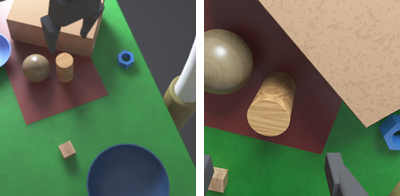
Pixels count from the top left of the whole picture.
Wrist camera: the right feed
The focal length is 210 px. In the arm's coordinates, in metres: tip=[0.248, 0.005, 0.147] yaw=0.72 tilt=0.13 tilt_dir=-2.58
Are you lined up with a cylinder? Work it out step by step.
Cylinder: pixel (272, 105)
Going straight down, the gripper lands at: (280, 116)
Gap right in the image: about -0.007 m
Gap up in the image: about 0.012 m
Image right, in the arm's axes = (cos(yaw), sin(yaw)) = (cos(0.72), sin(0.72)) = (0.752, 0.659)
Image up, in the arm's axes = (-sin(yaw), cos(yaw)) = (-0.659, 0.752)
Move = gap right * image right + gap up * image up = -0.007 * (0.752, 0.659) + 0.012 * (-0.659, 0.752) = (-0.013, 0.004) m
New position = tip + move = (0.248, 0.005) + (-0.013, 0.004) = (0.235, 0.009) m
Distance to move = sqrt((-0.013)^2 + 0.004^2) = 0.014 m
Lined up (within 0.02 m)? 0.014 < 0.02, so yes
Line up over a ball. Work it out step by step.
Ball: pixel (219, 61)
Going straight down, the gripper lands at: (280, 116)
Gap right in the image: about -0.056 m
Gap up in the image: about 0.047 m
Image right, in the arm's axes = (cos(yaw), sin(yaw)) = (cos(0.72), sin(0.72)) = (0.752, 0.659)
Image up, in the arm's axes = (-sin(yaw), cos(yaw)) = (-0.659, 0.752)
Move = gap right * image right + gap up * image up = -0.056 * (0.752, 0.659) + 0.047 * (-0.659, 0.752) = (-0.073, -0.002) m
New position = tip + move = (0.248, 0.005) + (-0.073, -0.002) = (0.175, 0.003) m
Distance to move = sqrt((-0.073)^2 + (-0.002)^2) = 0.073 m
Lined up before the move (within 0.02 m)? 0.073 >= 0.02, so no
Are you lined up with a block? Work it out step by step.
Block: pixel (219, 180)
Going straight down, the gripper lands at: (280, 116)
Gap right in the image: about -0.109 m
Gap up in the image: about -0.159 m
Image right, in the arm's axes = (cos(yaw), sin(yaw)) = (cos(0.72), sin(0.72)) = (0.752, 0.659)
Image up, in the arm's axes = (-sin(yaw), cos(yaw)) = (-0.659, 0.752)
Move = gap right * image right + gap up * image up = -0.109 * (0.752, 0.659) + (-0.159) * (-0.659, 0.752) = (0.023, -0.191) m
New position = tip + move = (0.248, 0.005) + (0.023, -0.191) = (0.271, -0.186) m
Distance to move = sqrt(0.023^2 + (-0.191)^2) = 0.192 m
Lined up (within 0.02 m)? 0.192 >= 0.02, so no
